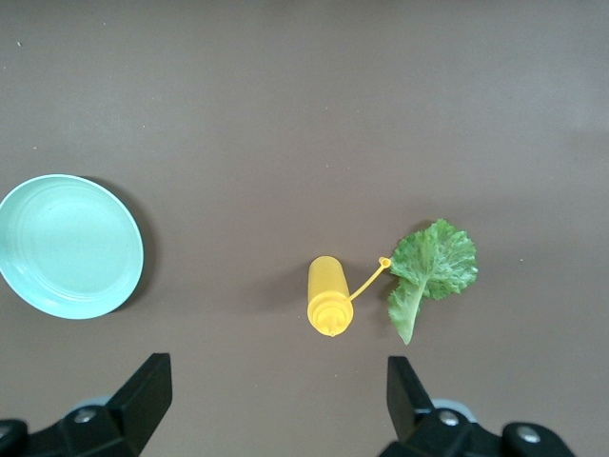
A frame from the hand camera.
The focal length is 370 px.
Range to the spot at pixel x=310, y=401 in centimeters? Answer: 56.3
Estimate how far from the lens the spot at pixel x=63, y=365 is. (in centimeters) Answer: 54.9
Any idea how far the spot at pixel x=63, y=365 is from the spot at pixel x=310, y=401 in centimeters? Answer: 37.8
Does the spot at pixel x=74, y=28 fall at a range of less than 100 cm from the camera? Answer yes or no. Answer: Yes
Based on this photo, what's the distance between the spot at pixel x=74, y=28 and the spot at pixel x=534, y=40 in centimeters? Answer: 57.4
